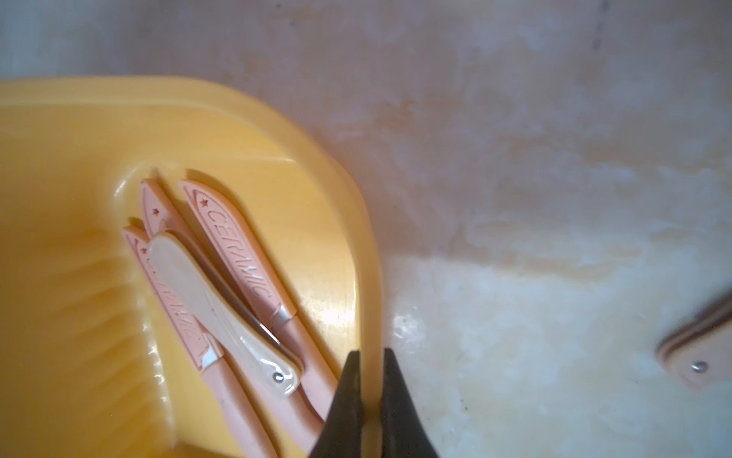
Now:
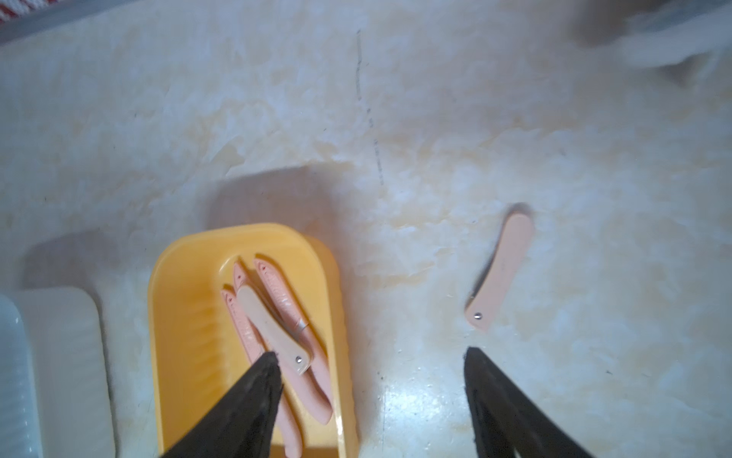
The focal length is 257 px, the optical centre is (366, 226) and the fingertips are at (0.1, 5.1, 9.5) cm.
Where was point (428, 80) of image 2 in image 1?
out of view
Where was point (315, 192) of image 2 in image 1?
[420, 31]
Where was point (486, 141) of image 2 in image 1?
out of view
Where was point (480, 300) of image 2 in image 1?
[716, 342]
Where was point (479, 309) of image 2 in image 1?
[708, 357]
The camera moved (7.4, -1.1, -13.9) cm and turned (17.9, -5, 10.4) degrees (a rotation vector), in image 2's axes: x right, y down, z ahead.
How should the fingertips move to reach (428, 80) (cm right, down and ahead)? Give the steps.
Same point in image 1: out of view, so can't triangulate
Estimated depth: about 24.5 cm
Right of the camera: about 5.9 cm
Down from the camera: about -13.0 cm
Offset = (right, down, depth) - fingertips = (5.9, -13.0, 24.5) - (0.1, 5.1, 9.5) = (5.8, -18.1, 15.0) cm
Between the fingers? no
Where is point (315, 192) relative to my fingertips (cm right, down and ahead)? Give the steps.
Same point in image 1: (420, 31)
Lens distortion: small
Corrected for the turn = (420, 31) rotated by (-17.9, 5, -10.4) degrees = (409, 127)
Shift in x = 409 - 315 = 94 px
Pixels from centre = 409 - 366 = 43 px
Depth = (focal length * move right - pixels from centre * move ahead) / shift = (257 * 7.4 - 43 * (-13.9)) / 94 = (1901.8 - (-597.7)) / 94 = 2499.5 / 94 = 26.6 cm
Right of the camera: about -5.3 cm
Down from the camera: about -3.2 cm
Offset = (right, down, depth) - fingertips = (-5.3, -3.2, 26.6) - (0.1, 5.1, 9.5) = (-5.4, -8.3, 17.1) cm
Between the fingers? no
